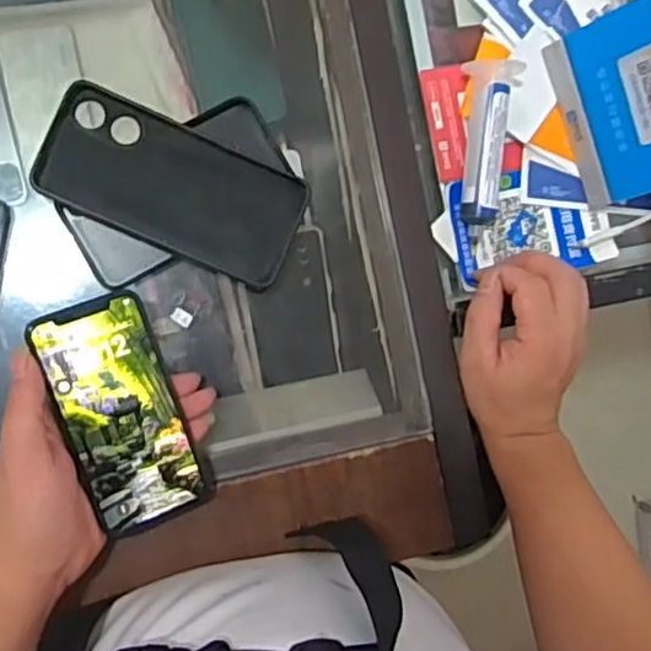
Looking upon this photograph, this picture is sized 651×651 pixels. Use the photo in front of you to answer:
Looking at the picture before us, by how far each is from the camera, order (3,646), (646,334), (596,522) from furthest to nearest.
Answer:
(646,334), (596,522), (3,646)

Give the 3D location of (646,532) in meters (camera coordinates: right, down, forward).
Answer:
(0.640, 0.413, 1.486)

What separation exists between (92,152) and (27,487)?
21.0cm

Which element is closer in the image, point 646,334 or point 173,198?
point 173,198

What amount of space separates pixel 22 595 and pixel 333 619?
0.545ft

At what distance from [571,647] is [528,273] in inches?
9.27

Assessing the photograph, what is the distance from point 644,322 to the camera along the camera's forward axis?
4.995ft

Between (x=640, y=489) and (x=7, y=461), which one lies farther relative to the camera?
(x=640, y=489)

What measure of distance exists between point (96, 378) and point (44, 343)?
0.036 metres

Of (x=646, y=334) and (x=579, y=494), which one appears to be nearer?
(x=579, y=494)

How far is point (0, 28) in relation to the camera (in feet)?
2.382

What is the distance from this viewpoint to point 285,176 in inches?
19.15

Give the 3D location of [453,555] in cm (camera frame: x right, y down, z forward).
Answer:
(19.3, 34.6, 111.4)

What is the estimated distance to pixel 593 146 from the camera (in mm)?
530

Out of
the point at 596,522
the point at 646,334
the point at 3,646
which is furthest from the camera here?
the point at 646,334

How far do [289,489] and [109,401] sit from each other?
13.3 centimetres

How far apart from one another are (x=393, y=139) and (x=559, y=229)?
0.463 feet

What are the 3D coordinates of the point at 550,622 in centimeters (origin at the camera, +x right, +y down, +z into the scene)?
(14.1, 18.6, 46.5)

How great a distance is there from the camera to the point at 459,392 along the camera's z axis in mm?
519

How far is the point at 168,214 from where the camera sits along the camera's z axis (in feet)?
1.576

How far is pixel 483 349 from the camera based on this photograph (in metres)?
0.495

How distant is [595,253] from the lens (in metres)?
0.558

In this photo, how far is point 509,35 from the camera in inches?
21.13
